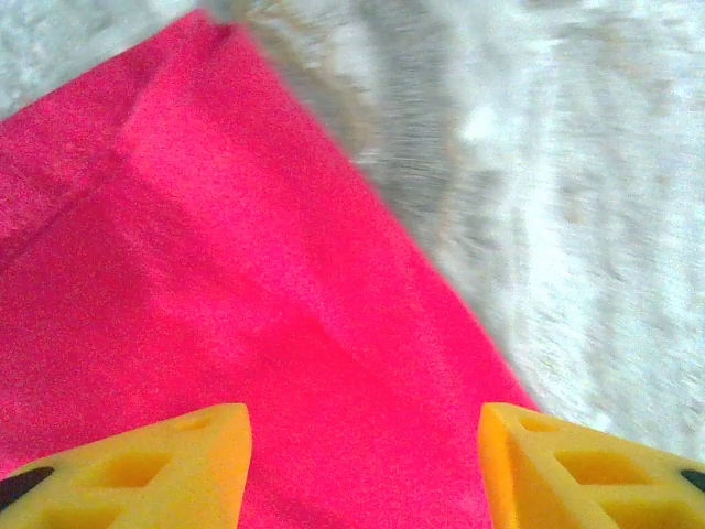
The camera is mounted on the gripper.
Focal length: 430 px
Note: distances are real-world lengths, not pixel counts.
> What's the spatial distance between the point at [427, 82] and the point at [638, 371]? A rough figure will do.
Approx. 201 mm.
> Camera-to-point at [289, 504] range? A rough figure will do.
Approx. 160 mm.
> When you look at this picture and think about how far things are from the camera, which would you say is nearer, the point at [213, 133] or the point at [638, 371]?
The point at [213, 133].
